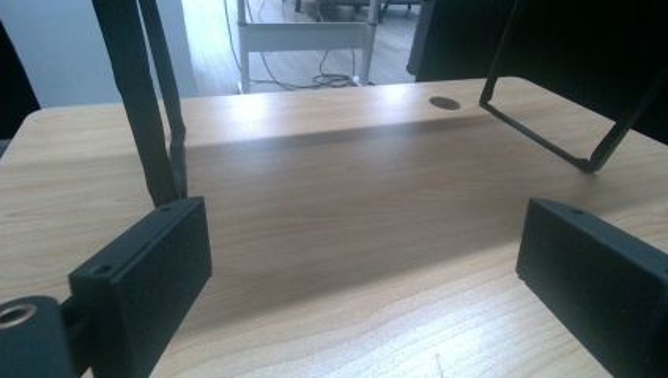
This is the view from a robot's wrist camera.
Q: The spot at pixel (85, 111) and the spot at pixel (95, 85): which of them is farther from the lens?
A: The spot at pixel (95, 85).
Q: Work out which of the spot at pixel (449, 166) and the spot at pixel (585, 137) is closer to the camera.
A: The spot at pixel (449, 166).
Q: Is the spot at pixel (511, 229) more remote from the camera than the spot at pixel (582, 77)?
A: No.
Q: What depth would a depth sensor at the camera report for the spot at pixel (634, 178) (mm)?
A: Roughly 383 mm.
Q: how far between the spot at pixel (95, 85) and the spot at pixel (449, 166)
Answer in mm.
A: Roughly 1626 mm.
